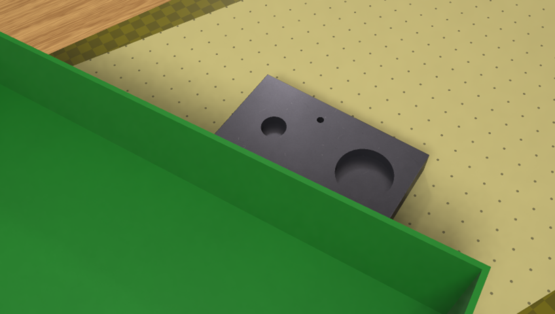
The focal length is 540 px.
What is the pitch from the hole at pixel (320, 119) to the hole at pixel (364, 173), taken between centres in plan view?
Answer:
4.9 cm
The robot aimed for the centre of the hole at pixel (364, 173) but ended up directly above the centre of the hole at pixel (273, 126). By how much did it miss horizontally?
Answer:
6.8 cm
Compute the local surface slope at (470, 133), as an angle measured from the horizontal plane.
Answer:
0 deg
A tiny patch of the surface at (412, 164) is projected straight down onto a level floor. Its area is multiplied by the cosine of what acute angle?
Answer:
0 deg
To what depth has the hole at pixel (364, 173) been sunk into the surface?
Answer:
0.8 cm
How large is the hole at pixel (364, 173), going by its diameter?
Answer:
3.7 cm
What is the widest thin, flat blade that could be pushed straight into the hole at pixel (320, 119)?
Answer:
0.5 cm
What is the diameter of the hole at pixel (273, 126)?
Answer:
1.7 cm
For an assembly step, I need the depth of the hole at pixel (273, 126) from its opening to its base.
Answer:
0.8 cm
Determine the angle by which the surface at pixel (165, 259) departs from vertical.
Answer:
90 deg
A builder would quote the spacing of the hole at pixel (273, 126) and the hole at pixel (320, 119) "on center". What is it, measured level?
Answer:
3.1 cm
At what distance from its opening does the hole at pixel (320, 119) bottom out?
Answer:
0.6 cm
